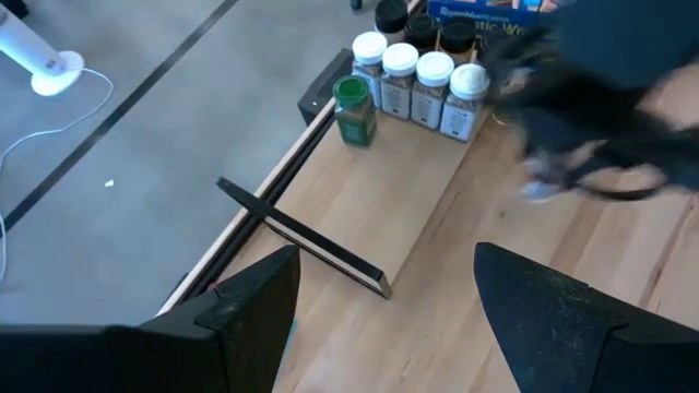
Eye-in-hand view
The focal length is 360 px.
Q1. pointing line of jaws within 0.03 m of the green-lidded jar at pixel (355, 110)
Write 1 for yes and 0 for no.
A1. 1

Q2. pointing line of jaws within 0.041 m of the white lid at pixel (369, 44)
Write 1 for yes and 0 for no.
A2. 0

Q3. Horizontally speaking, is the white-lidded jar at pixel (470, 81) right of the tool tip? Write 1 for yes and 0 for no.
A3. 1

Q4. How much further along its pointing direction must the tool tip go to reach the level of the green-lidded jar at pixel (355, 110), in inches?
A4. approximately 13.8 in

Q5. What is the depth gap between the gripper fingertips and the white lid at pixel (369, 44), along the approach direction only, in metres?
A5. approximately 0.397 m

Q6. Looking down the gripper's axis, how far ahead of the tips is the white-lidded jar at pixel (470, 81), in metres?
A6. approximately 0.337 m

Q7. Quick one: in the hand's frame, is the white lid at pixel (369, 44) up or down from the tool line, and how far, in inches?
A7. up 3.5 in

